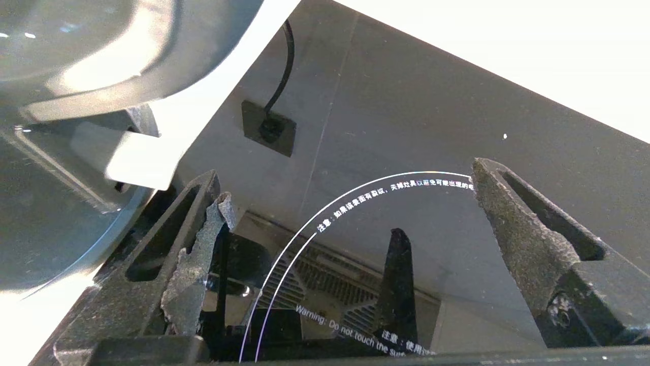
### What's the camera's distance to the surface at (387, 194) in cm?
~15.3 cm.

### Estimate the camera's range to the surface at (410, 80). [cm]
~17.8 cm.

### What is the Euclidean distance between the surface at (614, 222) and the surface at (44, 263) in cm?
~25.0 cm.

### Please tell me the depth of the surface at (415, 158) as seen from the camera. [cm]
~16.2 cm.

